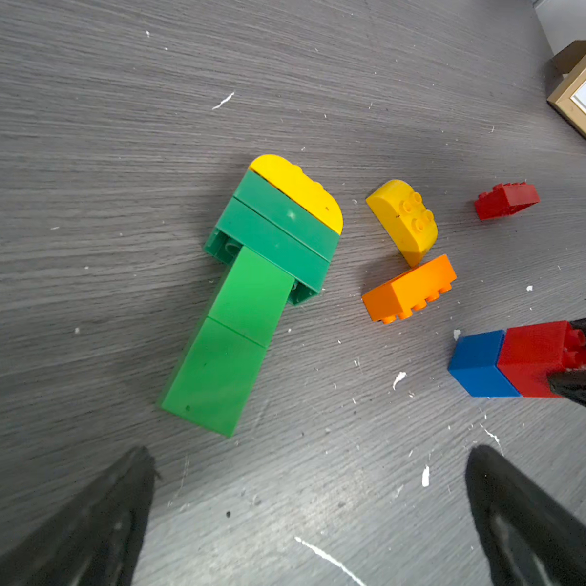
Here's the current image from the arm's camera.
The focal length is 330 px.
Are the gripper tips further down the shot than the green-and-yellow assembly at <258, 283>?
Yes.
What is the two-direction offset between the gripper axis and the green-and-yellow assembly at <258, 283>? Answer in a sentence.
The planar move that aligns the end effector with the green-and-yellow assembly at <258, 283> is 0.022 meters to the left and 0.016 meters up.
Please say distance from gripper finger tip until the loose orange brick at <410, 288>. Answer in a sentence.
The gap from the gripper tips to the loose orange brick at <410, 288> is around 0.140 meters.
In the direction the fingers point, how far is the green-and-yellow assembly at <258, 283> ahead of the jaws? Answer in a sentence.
Along the tool axis, the green-and-yellow assembly at <258, 283> sits beyond the tool tip by 0.078 meters.
